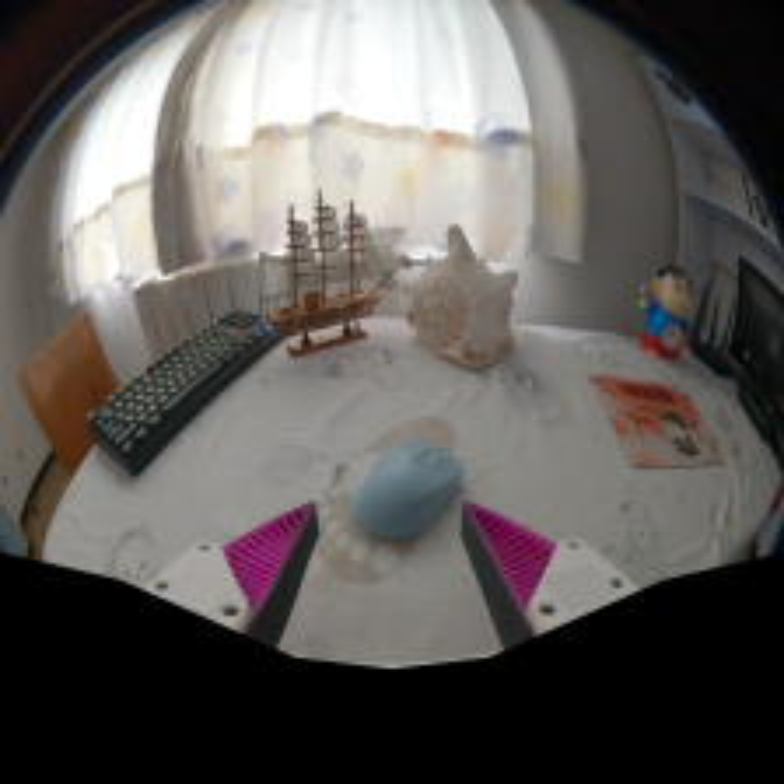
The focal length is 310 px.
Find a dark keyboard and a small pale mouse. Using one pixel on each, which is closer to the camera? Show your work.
Dark keyboard: at (134, 421), depth: about 24.3 cm
Small pale mouse: at (411, 484), depth: about 21.1 cm
Compare the depths: 21.1 < 24.3
Answer: small pale mouse
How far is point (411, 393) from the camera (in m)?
0.37
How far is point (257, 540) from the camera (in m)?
0.11
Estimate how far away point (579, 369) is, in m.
0.42
